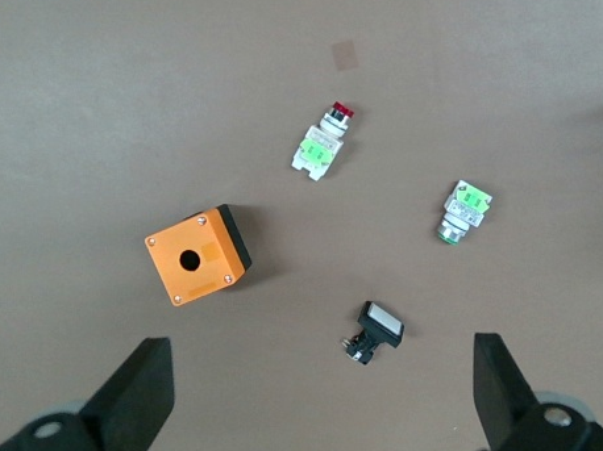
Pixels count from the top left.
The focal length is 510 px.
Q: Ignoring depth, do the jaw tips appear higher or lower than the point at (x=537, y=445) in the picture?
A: Higher
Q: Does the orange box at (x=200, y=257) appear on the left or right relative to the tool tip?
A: Left
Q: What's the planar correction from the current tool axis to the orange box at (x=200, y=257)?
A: Left: 147 millimetres, down: 70 millimetres
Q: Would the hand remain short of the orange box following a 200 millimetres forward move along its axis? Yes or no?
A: Yes
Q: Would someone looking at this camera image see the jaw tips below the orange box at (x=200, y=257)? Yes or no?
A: Yes
